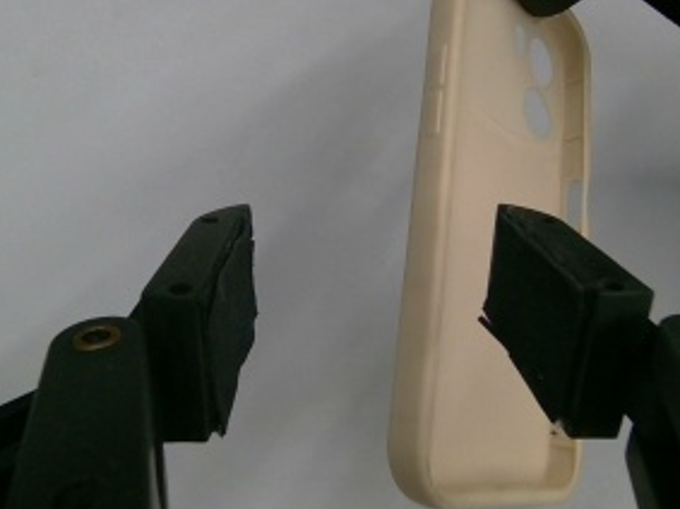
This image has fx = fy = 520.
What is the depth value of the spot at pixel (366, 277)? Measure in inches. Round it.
Around 10 in
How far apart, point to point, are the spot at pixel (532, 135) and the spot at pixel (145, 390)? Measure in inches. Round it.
Around 6 in
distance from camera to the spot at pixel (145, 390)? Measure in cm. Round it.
Around 6 cm
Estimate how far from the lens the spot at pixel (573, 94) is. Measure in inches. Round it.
Around 8 in
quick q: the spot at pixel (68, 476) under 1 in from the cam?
No
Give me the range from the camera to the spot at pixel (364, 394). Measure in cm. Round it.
Around 22 cm
